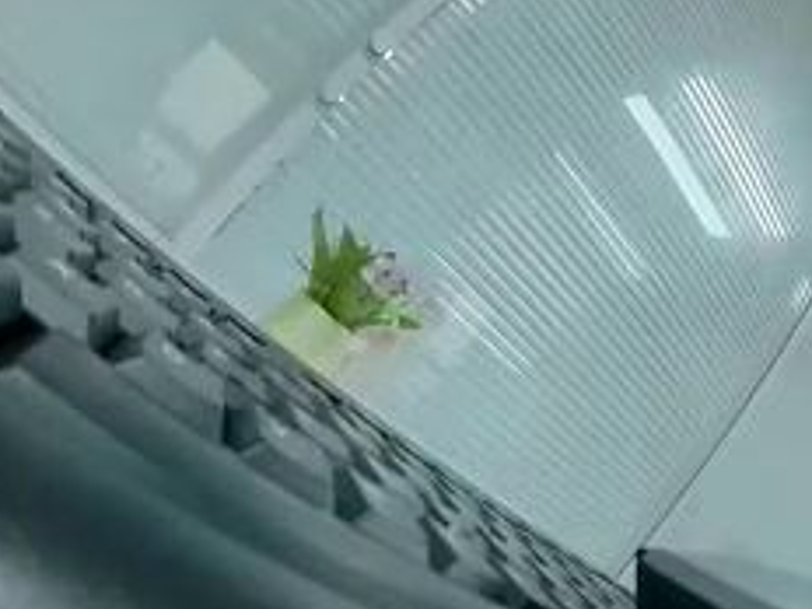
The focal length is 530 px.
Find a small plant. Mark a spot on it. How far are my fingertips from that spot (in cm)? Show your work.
Where the fingertips would meet: pixel (515, 544), depth ≈ 11.0 cm
Small plant: pixel (358, 288), depth ≈ 46.4 cm
Forward = object depth - fingertip depth = 46.4 - 11.0 = 35.4 cm
Right of the fingertips ≈ -11.5 cm
Down from the fingertips ≈ -6.4 cm
Total distance = √(forward² + right² + down²) = √(35.4² + (-11.5)² + (-6.4)²) = 37.8 cm
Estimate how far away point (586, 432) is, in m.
0.954
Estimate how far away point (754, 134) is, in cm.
99.9
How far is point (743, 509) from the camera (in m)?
1.230
